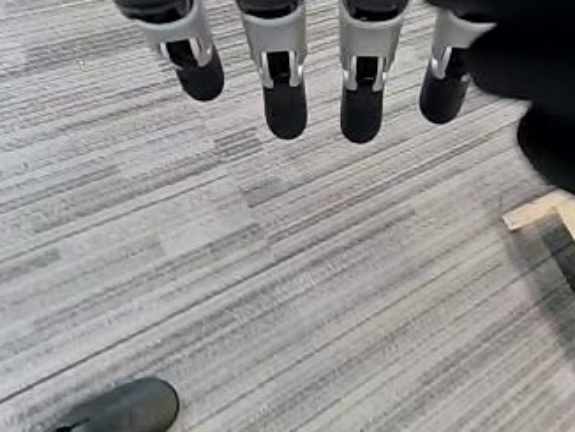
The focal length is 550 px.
[request] depth from camera for the point at (209, 274)
I need it in cm. Reply in plain English.
[reply] Around 60.8 cm.
[request] depth from camera for the point at (260, 267)
I need it in cm. Reply in plain English.
[reply] Around 59.8 cm.
[request] depth from camera for the point at (408, 245)
I need it in cm. Reply in plain English.
[reply] Around 66.7 cm.
[request] depth from camera for the point at (48, 2)
I need it in cm. Reply in plain English.
[reply] Around 65.3 cm.
